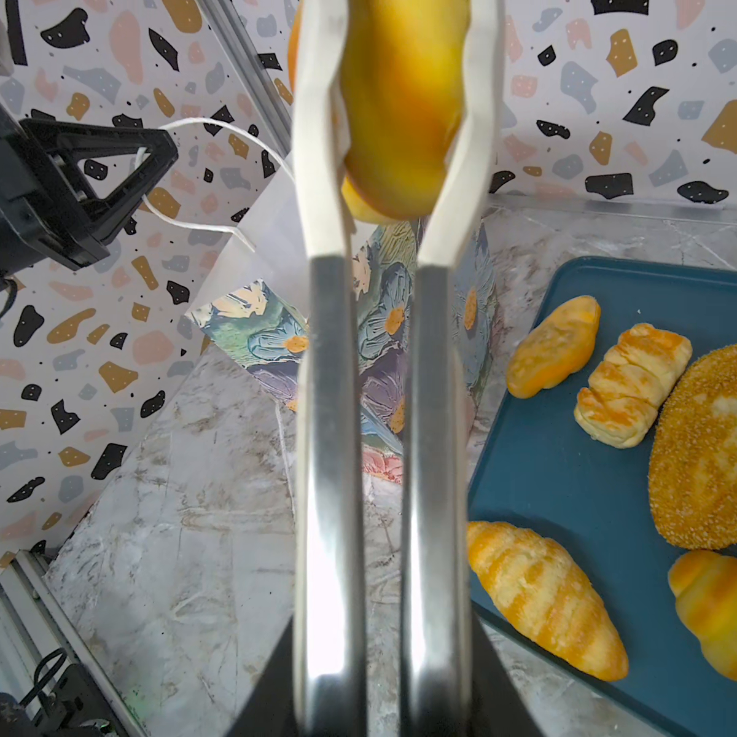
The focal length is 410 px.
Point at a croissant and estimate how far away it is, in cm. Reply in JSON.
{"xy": [543, 596], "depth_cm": 30.1}
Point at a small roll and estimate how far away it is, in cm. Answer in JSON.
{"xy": [556, 344], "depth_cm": 40.2}
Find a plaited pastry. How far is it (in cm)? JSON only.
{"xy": [632, 382], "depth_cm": 35.5}
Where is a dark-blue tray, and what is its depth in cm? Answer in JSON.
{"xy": [568, 486], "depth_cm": 37.3}
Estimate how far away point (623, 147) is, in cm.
49.6
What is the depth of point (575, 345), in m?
0.396
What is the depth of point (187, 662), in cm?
42.1
